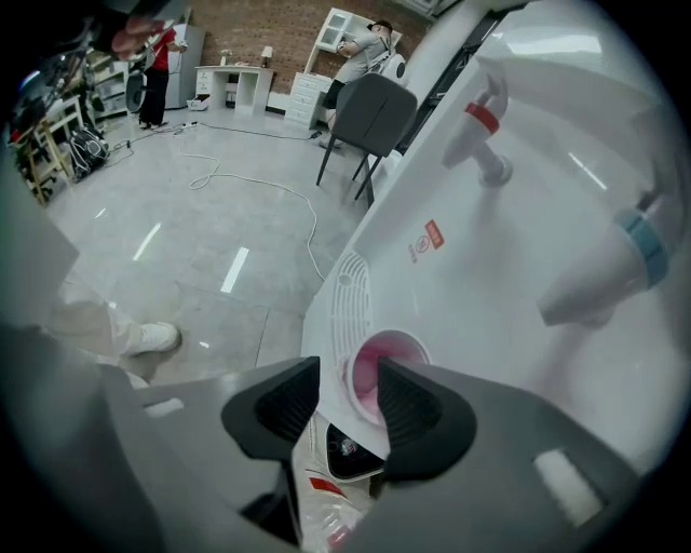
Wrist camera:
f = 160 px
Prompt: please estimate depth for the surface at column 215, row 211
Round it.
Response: The surface at column 215, row 211 sits about 72 centimeters away.

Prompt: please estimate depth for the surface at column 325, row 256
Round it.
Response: The surface at column 325, row 256 sits about 85 centimeters away.

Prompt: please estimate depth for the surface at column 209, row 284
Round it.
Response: The surface at column 209, row 284 sits about 56 centimeters away.

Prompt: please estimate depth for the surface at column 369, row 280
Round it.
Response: The surface at column 369, row 280 sits about 24 centimeters away.

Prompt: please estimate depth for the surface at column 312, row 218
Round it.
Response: The surface at column 312, row 218 sits about 95 centimeters away.

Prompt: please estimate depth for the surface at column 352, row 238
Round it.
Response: The surface at column 352, row 238 sits about 27 centimeters away.

